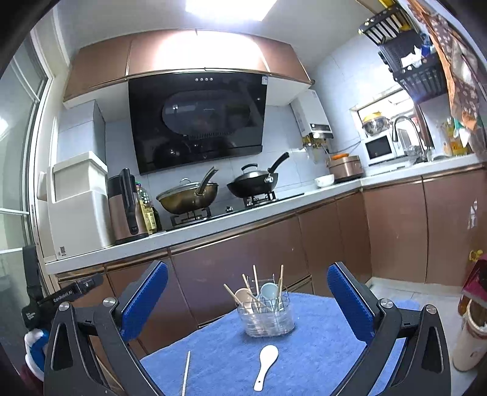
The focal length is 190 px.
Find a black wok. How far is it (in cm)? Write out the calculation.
Location: (252, 183)
Edges: (258, 170), (269, 192)
Size in the image = sqrt((269 - 258)^2 + (192 - 170)^2) = 25 px
Actual size ≈ 14.2 cm
Depth = focal length * actual size / size in the image = 190 * 14.2 / 25 = 107.9 cm
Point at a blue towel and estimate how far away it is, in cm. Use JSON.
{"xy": [322, 348], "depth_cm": 32.1}
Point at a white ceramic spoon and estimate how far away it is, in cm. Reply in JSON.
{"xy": [269, 352], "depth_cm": 34.7}
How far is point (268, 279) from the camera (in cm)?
70.4
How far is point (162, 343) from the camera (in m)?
0.534
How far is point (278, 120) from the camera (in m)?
1.552
